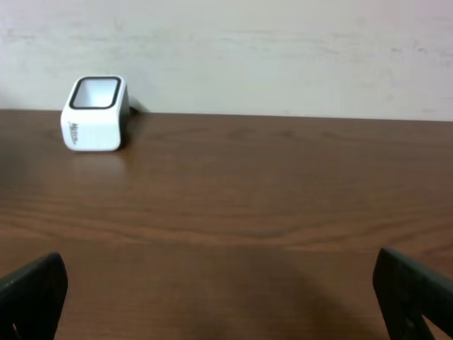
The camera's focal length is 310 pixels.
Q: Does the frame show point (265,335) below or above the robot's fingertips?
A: below
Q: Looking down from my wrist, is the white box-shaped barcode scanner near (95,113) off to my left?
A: yes
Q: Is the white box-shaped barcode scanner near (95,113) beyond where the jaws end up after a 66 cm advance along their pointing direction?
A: no
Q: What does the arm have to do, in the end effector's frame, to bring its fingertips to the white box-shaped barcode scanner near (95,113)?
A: 17.8 cm to the left, 4.2 cm down, 36.8 cm forward
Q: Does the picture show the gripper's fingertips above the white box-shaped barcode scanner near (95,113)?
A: no
